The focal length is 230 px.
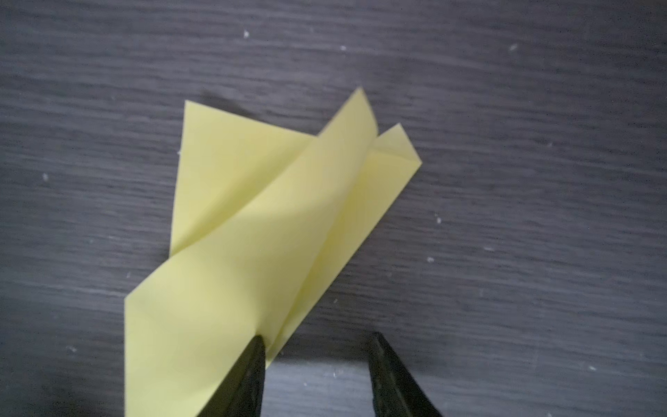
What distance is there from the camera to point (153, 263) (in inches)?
3.69

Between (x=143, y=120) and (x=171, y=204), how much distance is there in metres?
0.030

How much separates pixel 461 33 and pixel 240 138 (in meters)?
0.081

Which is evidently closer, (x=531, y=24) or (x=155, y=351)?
(x=531, y=24)

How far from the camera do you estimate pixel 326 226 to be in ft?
0.279

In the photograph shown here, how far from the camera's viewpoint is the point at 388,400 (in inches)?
2.98

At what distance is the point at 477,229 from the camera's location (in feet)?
0.284

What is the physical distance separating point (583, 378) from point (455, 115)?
0.369 ft

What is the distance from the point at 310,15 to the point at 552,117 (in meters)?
0.088

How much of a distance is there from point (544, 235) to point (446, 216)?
3.7 cm

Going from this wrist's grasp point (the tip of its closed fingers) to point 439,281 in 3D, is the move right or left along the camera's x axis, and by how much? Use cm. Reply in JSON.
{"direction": "right", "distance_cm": 4.7}

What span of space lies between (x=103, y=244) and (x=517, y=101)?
0.161 m

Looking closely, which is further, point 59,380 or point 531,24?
point 59,380

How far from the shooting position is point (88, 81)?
0.083 metres

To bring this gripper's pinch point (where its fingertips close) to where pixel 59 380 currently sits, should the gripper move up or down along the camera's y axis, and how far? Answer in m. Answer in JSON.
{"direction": "down", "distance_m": 0.021}

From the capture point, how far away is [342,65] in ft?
0.261

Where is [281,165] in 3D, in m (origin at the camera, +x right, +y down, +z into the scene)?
(-0.014, -0.015, 0.082)

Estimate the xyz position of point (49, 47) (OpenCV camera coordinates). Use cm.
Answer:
(-9.5, -5.4, 8.2)

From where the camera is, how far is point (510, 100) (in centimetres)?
7.9

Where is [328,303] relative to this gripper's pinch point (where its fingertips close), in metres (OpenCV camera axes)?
(0.004, -0.015, -0.001)

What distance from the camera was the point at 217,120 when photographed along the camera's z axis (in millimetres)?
83

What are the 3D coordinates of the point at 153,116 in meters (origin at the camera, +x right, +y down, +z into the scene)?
(-0.060, -0.032, 0.084)

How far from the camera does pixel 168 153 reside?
0.086m

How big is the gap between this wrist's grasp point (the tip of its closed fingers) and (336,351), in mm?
9
